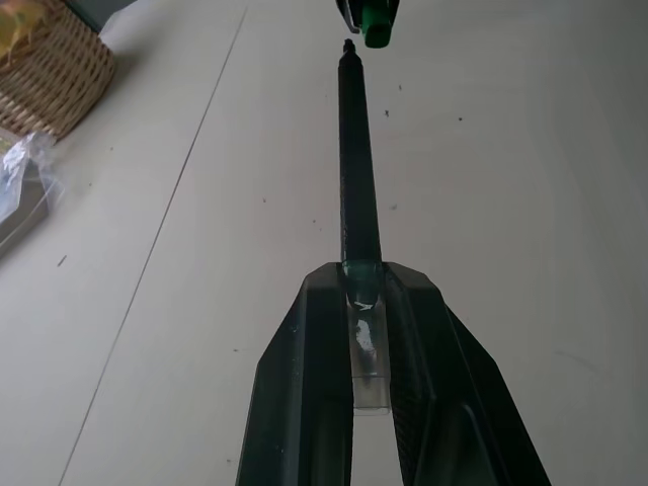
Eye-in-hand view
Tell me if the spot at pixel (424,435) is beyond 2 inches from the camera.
Yes

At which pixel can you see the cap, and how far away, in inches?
(378,19), 5.0 inches

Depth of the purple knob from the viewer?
I can't spot any purple knob.

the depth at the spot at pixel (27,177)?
Approx. 15.4 inches

